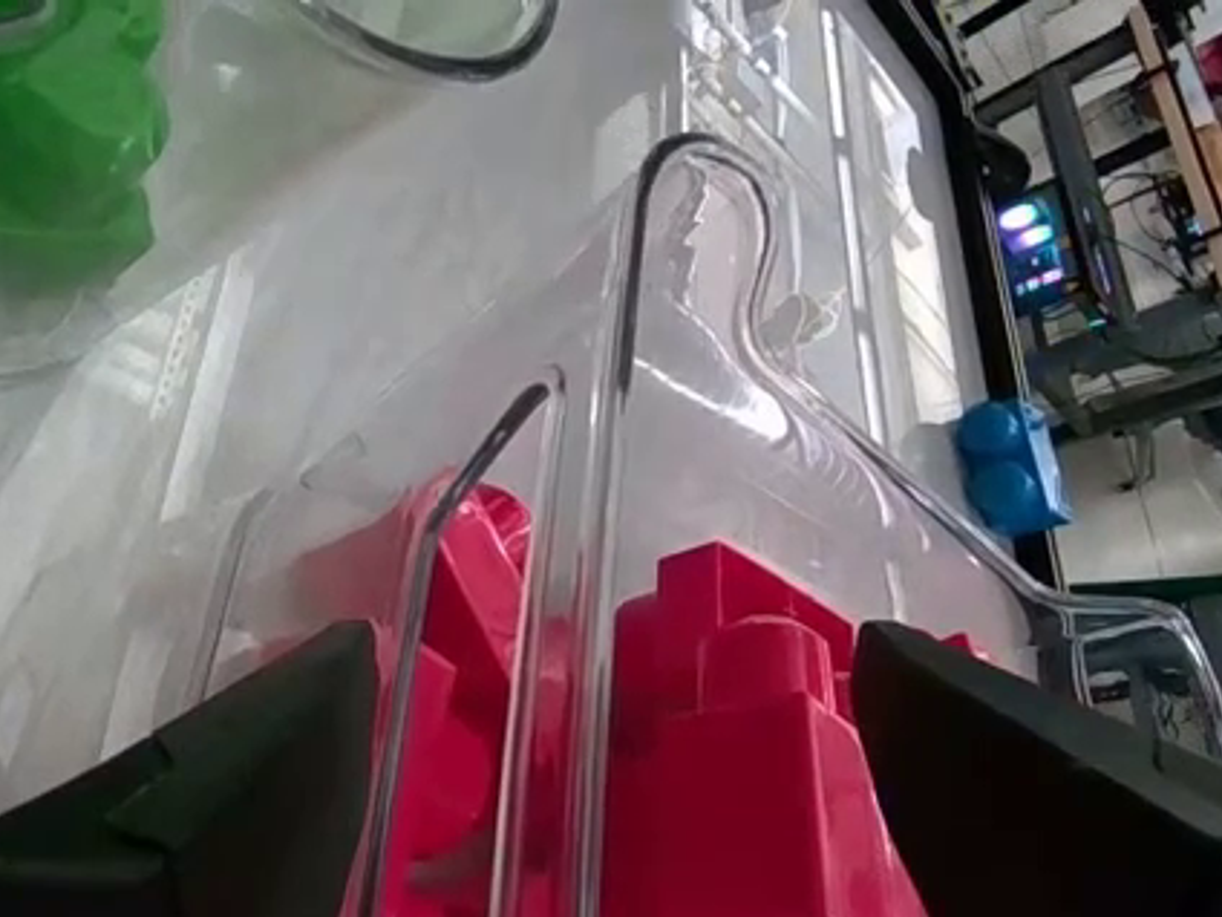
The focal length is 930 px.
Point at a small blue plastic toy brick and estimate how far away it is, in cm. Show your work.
Position in the image: (1007, 451)
Edge pixels: (991, 401), (1026, 532)
Apparent size = sqrt((1026 - 991)^2 + (532 - 401)^2) = 136 px
Actual size: about 7.1 cm
Distance = focal length * actual size / apparent size = 930 * 7.1 / 136 = 48.6 cm
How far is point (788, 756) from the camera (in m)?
0.163
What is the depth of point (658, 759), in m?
0.178
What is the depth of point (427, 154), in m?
0.259
